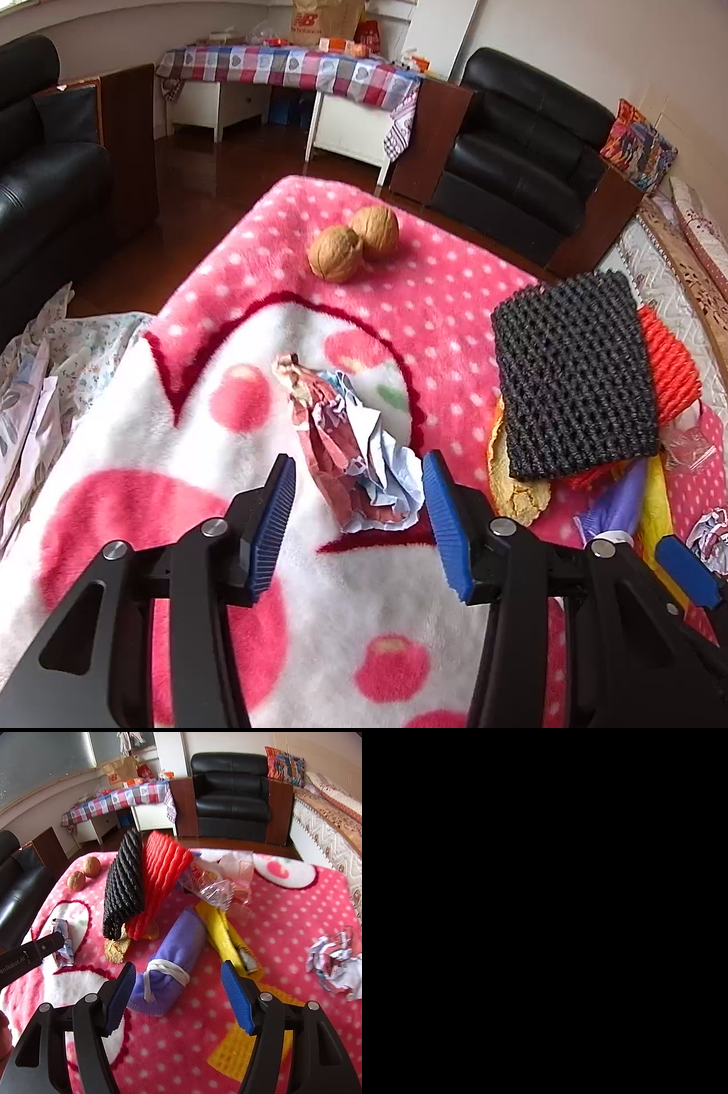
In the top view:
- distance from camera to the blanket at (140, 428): 129 millimetres
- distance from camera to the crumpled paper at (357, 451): 131 millimetres
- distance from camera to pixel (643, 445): 115 millimetres
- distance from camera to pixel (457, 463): 163 millimetres
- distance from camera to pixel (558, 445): 135 millimetres
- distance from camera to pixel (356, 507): 134 millimetres
